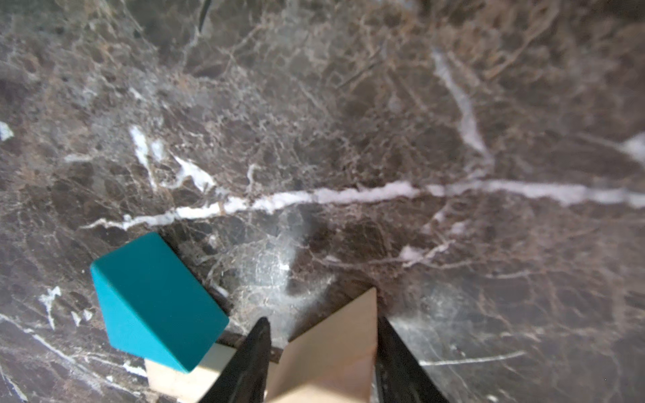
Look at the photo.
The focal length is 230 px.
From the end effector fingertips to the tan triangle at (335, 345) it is 0.9 centimetres.
